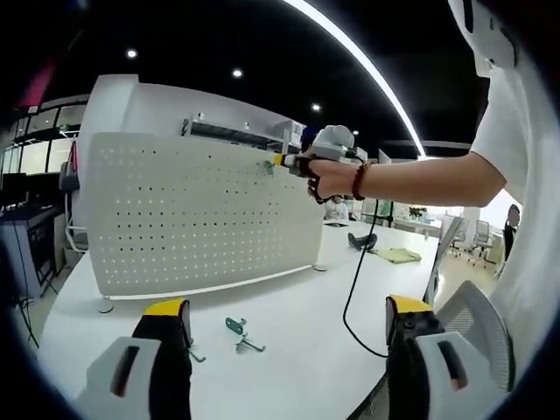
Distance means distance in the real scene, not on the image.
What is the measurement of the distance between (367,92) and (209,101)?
2.787 meters

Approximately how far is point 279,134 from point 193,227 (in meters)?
3.141

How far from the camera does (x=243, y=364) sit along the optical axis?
219 mm

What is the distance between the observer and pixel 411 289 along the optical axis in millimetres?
485

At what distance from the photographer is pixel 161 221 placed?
0.335m

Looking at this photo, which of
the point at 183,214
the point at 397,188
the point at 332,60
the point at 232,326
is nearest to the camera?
the point at 397,188

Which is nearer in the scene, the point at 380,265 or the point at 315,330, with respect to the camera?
the point at 315,330

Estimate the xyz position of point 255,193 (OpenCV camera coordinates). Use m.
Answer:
(-0.078, -0.053, 0.477)

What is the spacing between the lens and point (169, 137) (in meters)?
0.314

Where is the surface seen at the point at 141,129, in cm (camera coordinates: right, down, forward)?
(-203.1, -120.6, 182.0)

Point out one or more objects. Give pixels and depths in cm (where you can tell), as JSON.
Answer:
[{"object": "yellow-green cloth", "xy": [396, 255], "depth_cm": 81.4}, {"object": "small green hook", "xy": [270, 164], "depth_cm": 48.6}, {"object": "white perforated mounting plate", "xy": [193, 219], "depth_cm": 38.4}, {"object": "white table", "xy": [289, 350], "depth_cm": 26.6}, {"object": "black cable", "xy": [354, 283]}]

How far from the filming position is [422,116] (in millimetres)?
2722

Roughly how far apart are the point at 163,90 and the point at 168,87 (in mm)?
104

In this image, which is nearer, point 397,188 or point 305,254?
point 397,188

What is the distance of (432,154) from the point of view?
4164 mm

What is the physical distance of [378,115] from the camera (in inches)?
135.13

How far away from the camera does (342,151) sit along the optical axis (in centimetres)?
32.3

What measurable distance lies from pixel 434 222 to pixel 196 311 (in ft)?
14.381
